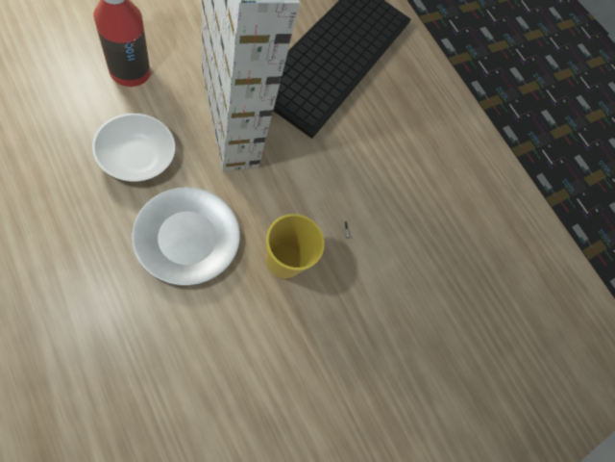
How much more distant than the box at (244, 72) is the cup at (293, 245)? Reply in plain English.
Depth difference is 169 mm.
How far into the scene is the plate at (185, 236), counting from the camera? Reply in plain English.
It's about 604 mm away.
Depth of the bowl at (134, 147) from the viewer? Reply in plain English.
633 mm, roughly.
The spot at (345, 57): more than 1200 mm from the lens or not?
No.
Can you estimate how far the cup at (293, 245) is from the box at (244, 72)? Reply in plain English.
They're about 259 mm apart.
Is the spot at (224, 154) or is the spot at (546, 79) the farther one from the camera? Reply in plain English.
It would be the spot at (546, 79).
